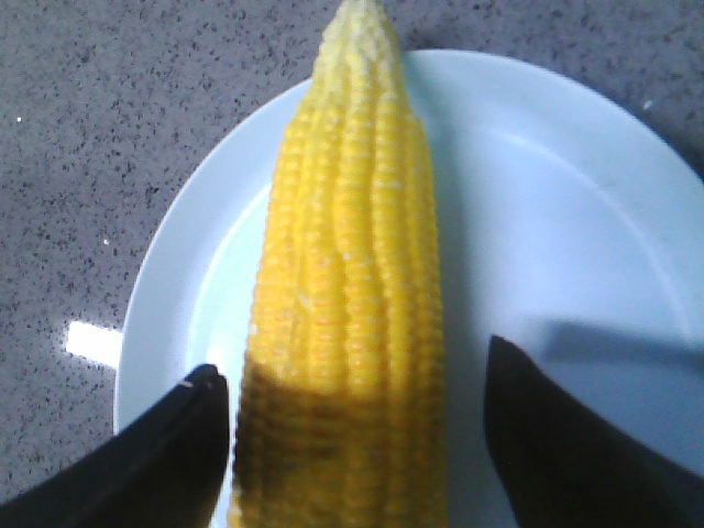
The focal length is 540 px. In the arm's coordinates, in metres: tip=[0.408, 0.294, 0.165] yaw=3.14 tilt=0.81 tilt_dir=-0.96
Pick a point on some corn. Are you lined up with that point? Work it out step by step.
Corn: pixel (341, 446)
Spot straight below the gripper: (362, 399)
Gap right in the picture ≈ -0.001 m
Gap up in the picture ≈ -0.008 m
Picture right, in the arm's axes = (cos(yaw), sin(yaw)) = (cos(3.14), sin(3.14)) = (-1.000, 0.002)
Picture up, in the arm's axes = (-sin(yaw), cos(yaw)) = (-0.002, -1.000)
Move = gap right × picture right + gap up × picture up = -0.001 × (-1.000, 0.002) + (-0.008) × (-0.002, -1.000) = (0.001, 0.008) m
New position = tip + move = (0.408, 0.294) + (0.001, 0.008) = (0.409, 0.302) m
Length of the move = √(0.001² + 0.008²) = 0.008 m
Lined up (within 0.02 m)? 0.008 < 0.02, so yes
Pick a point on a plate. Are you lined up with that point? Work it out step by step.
Plate: pixel (570, 213)
Spot straight below the gripper: (362, 399)
Gap right in the picture ≈ 0.041 m
Gap up in the picture ≈ 0.045 m
Picture right, in the arm's axes = (cos(yaw), sin(yaw)) = (cos(3.14), sin(3.14)) = (-1.000, 0.002)
Picture up, in the arm's axes = (-sin(yaw), cos(yaw)) = (-0.002, -1.000)
Move = gap right × picture right + gap up × picture up = 0.041 × (-1.000, 0.002) + 0.045 × (-0.002, -1.000) = (-0.041, -0.045) m
New position = tip + move = (0.408, 0.294) + (-0.041, -0.045) = (0.367, 0.249) m
Length of the move = √((-0.041)² + (-0.045)²) = 0.061 m
Lined up (within 0.02 m)? 0.061 ≥ 0.02, so no
